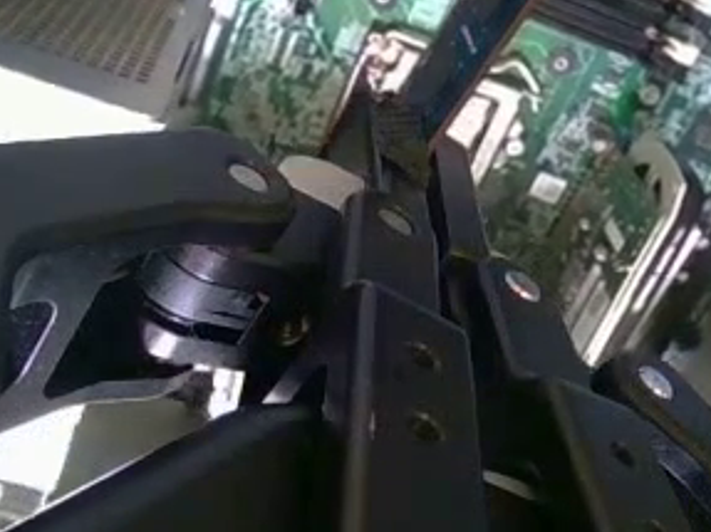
depth of pixel (300, 461): 8.4cm
distance from pixel (300, 461) to pixel (407, 162): 7.4cm
pixel (68, 13) → pixel (21, 152) length: 19.3cm
farther from lens, pixel (593, 283) or pixel (407, 162): Pixel (593, 283)
range to pixel (38, 488): 29.6cm
pixel (593, 283) ↔ pixel (38, 488) distance: 20.6cm
camera range to pixel (68, 13): 26.9cm
range to pixel (494, 226): 41.7cm
